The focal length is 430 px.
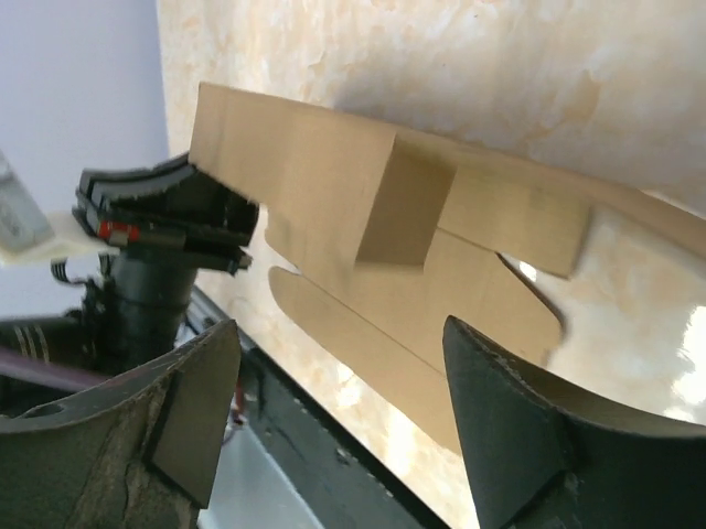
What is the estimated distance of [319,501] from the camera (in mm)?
444

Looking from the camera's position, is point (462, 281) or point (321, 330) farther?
point (321, 330)

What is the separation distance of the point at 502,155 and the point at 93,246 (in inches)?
8.64

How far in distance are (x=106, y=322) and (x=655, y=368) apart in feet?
0.98

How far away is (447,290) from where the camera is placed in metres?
0.27

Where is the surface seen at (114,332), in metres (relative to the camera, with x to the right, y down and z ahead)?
(-0.152, 0.041, 0.273)

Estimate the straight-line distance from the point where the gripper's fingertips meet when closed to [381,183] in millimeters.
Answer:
54

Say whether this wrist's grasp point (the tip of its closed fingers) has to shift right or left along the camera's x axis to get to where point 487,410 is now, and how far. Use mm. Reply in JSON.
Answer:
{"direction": "right", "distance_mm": 36}

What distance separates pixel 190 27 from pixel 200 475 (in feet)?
1.94

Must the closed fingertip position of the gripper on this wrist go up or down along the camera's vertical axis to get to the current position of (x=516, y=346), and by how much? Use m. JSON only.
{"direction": "down", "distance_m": 0.022}

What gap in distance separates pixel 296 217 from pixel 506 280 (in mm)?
118

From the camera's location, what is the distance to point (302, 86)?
1.180ft

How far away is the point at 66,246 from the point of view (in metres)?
0.22

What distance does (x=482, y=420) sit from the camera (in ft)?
0.35

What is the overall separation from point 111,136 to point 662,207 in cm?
77.1

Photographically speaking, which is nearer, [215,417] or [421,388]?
[215,417]

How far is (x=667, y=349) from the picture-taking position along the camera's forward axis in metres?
0.17

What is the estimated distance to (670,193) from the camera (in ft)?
0.54

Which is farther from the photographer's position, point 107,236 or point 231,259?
point 231,259

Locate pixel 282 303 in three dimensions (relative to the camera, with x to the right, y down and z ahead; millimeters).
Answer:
(-73, 37, 455)

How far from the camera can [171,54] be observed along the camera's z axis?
0.62 meters

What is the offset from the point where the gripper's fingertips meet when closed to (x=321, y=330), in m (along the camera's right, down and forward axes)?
(-0.025, 0.037, 0.249)

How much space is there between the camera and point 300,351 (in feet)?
1.45

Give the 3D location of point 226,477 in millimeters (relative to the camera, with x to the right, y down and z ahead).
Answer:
(-212, 352, 719)

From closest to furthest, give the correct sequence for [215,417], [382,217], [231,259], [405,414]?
[215,417], [382,217], [231,259], [405,414]

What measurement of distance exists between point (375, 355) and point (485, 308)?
0.12 meters

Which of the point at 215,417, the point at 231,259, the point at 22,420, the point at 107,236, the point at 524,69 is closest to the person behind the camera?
the point at 22,420
